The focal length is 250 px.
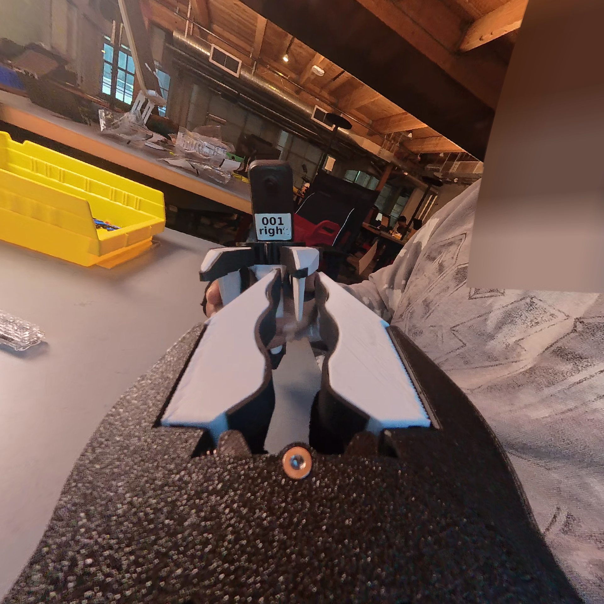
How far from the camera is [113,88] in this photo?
4.03m

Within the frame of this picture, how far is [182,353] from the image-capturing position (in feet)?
0.27

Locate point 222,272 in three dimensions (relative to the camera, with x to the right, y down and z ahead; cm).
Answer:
(-5.2, -1.9, 16.4)

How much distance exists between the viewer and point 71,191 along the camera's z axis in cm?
49.0

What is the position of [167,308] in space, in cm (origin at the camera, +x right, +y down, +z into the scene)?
(-19.5, 0.9, 36.9)

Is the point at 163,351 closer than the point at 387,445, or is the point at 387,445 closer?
the point at 387,445

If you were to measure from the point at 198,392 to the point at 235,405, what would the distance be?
0.040 feet

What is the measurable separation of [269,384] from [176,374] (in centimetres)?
2.8

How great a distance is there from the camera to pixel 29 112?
512mm

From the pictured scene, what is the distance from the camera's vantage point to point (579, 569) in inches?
5.00

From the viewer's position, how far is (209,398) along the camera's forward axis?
69 millimetres

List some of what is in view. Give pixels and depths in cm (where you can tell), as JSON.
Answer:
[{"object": "clear plastic bag", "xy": [19, 330]}, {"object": "yellow bin", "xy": [81, 209], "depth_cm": 32.6}]

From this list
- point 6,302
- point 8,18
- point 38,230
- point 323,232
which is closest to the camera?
point 6,302

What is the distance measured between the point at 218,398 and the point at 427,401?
0.06m

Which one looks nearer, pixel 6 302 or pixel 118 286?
pixel 6 302

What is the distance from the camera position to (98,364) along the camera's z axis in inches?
9.80

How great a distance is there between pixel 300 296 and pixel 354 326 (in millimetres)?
92

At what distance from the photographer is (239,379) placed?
0.245ft
